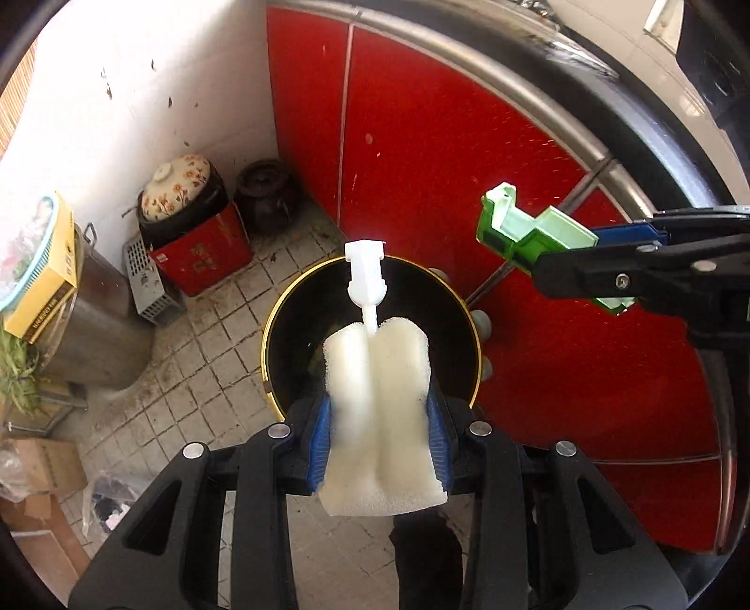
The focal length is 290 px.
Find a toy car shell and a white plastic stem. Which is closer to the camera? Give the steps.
Toy car shell: pixel (530, 235), depth ~ 8.8 cm
White plastic stem: pixel (366, 277), depth ~ 12.5 cm
Depths: 8.8 < 12.5
Closer to the camera: toy car shell
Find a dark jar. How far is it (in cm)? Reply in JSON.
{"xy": [267, 188], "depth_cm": 75.4}
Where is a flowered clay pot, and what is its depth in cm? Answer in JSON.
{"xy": [176, 188], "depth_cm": 53.5}
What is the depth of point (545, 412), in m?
0.436
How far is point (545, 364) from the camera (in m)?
0.380
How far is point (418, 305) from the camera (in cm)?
37.5
